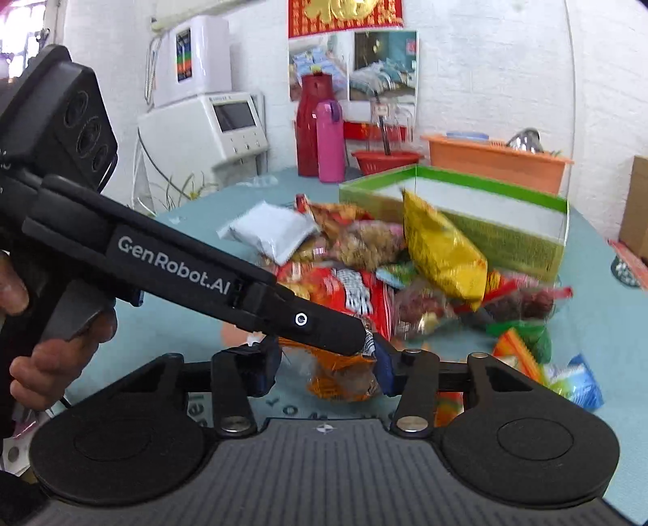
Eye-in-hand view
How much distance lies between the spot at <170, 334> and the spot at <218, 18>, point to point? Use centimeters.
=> 95.5 cm.
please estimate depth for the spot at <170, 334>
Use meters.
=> 0.238 m.
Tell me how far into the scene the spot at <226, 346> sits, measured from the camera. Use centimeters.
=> 22.5 cm.
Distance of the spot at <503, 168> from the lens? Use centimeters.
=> 45.9 cm.
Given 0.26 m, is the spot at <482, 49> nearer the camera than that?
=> No.
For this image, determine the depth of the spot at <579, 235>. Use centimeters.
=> 37.8 cm.
